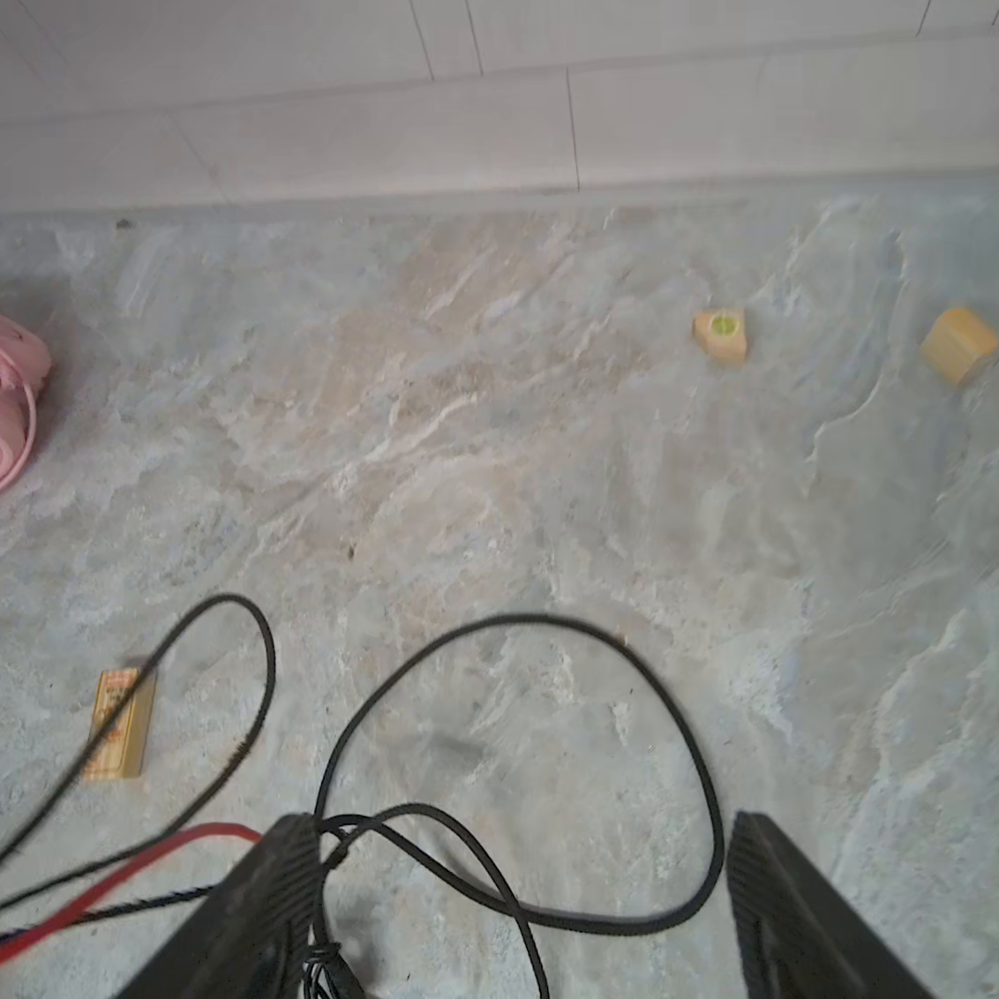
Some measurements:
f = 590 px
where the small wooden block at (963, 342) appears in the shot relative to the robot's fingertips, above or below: Above.
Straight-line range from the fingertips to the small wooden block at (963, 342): 363 millimetres.
